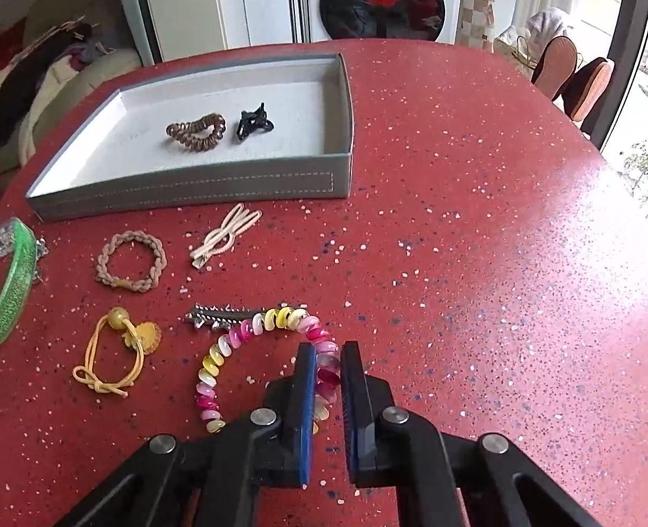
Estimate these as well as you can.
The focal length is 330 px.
What is the true 3D distance from the spot at x=310, y=159 to the spot at x=182, y=288 (cm)? Just the number. -> 10.9
In terms of depth, which comes first from the camera: the spot at x=243, y=34 or the spot at x=229, y=431? -> spot at x=229, y=431
camera to the spot at x=182, y=288 distance pls
(in cm) Just the number. -> 18.4
What's the z-distance of the spot at x=93, y=189 from the camera (cm)? Just the number. -> 20.1
How far off is the spot at x=328, y=196 from whoever took this picture (cm)? Just the number. -> 21.9
Estimate the camera's range to the spot at x=310, y=159. (in cm) Just the number. -> 19.1
